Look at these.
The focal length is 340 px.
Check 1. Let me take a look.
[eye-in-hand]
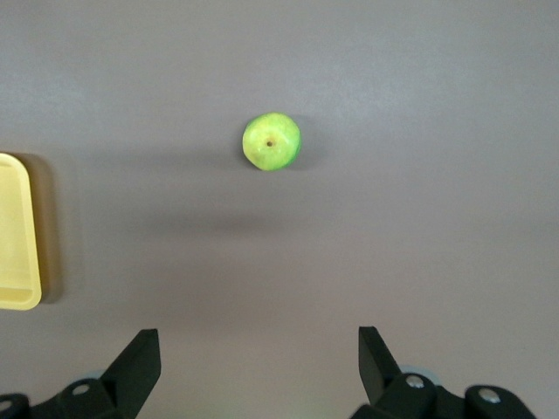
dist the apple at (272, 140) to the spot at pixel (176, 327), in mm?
379 millimeters
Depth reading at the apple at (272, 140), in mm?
447 millimeters
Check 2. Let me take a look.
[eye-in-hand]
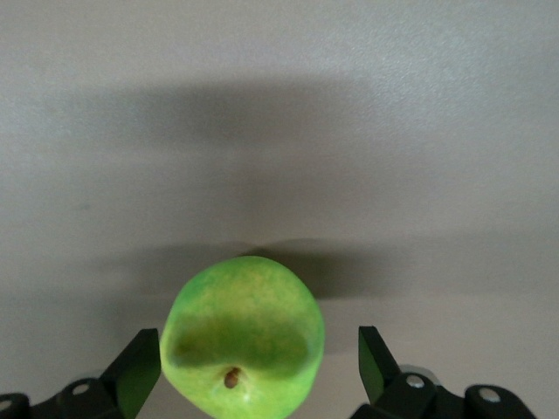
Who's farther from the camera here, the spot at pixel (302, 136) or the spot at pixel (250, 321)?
The spot at pixel (302, 136)
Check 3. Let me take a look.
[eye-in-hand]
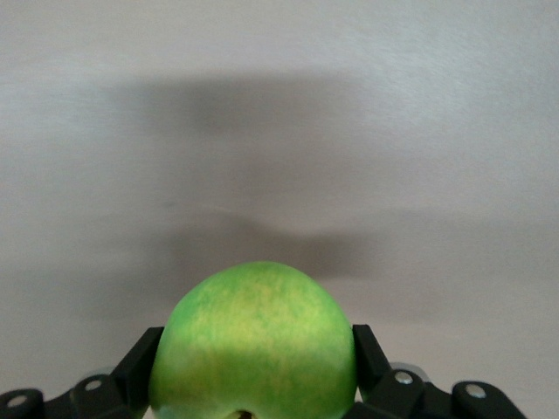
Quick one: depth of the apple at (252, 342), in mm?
109 millimeters
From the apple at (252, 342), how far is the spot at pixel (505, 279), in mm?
186 millimeters
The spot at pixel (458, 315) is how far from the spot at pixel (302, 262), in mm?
112 millimeters
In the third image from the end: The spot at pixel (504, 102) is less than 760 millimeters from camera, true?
Yes
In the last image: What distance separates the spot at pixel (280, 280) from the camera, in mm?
128 millimeters
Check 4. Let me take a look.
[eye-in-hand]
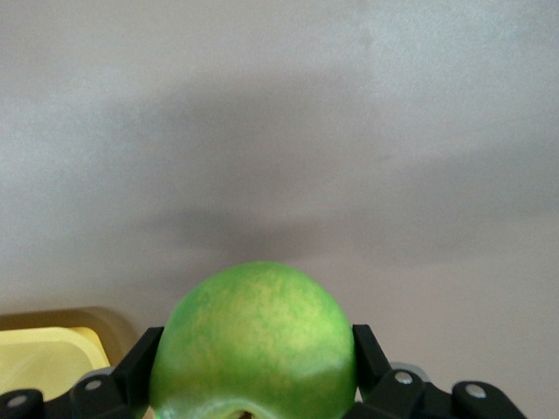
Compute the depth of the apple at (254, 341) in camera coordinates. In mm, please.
110 millimeters
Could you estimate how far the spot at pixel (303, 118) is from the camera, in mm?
242 millimeters
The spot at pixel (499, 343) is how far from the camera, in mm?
293 millimeters
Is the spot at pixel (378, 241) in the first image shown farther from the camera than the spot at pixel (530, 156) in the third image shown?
Yes
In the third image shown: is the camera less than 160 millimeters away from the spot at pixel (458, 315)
No
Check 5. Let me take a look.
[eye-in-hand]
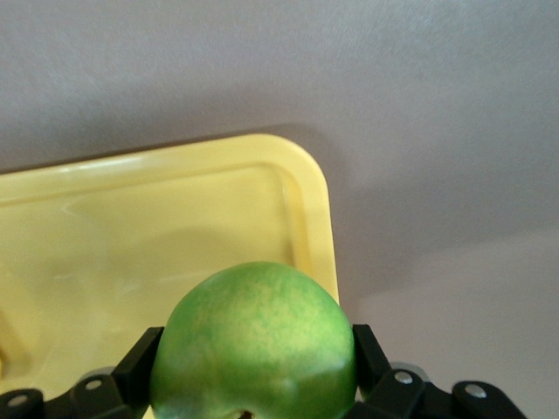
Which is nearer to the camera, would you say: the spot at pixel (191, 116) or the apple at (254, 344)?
The apple at (254, 344)
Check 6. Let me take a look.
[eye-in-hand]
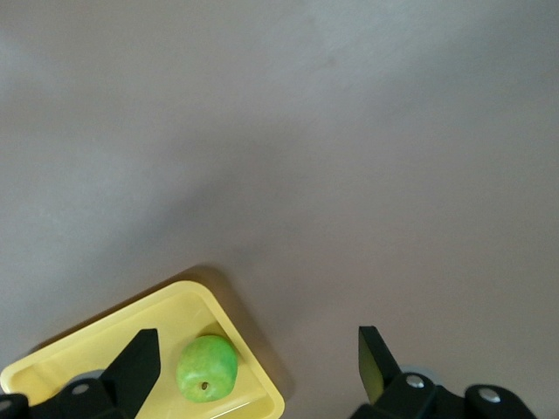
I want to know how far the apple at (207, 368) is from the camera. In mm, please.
415 millimeters
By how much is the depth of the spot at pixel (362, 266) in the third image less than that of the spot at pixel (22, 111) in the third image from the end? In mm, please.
37 millimeters
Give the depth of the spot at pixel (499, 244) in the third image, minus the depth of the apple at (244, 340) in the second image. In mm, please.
65 millimeters
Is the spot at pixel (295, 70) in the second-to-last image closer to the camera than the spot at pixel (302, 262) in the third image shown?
Yes
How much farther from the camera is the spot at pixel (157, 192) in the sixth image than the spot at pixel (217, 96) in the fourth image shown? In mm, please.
171 millimeters
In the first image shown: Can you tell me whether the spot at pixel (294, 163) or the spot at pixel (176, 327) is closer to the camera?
The spot at pixel (294, 163)
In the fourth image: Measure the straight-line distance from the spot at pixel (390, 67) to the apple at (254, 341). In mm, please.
198 millimeters
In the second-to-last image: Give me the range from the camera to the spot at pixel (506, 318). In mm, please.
256 millimeters
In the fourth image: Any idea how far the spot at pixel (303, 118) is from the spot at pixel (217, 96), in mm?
64 millimeters
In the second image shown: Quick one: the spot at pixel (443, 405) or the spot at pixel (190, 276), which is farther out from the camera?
The spot at pixel (190, 276)
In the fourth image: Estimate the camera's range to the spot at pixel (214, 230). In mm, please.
280 millimeters
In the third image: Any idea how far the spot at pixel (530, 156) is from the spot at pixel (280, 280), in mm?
165 millimeters
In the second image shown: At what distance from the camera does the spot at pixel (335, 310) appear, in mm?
208 millimeters
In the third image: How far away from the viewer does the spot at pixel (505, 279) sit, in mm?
215 millimeters
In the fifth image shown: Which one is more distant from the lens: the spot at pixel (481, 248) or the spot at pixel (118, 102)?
The spot at pixel (481, 248)
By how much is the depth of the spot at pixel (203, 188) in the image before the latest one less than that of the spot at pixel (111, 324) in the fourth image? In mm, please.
119 millimeters
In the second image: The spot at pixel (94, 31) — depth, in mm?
171 millimeters
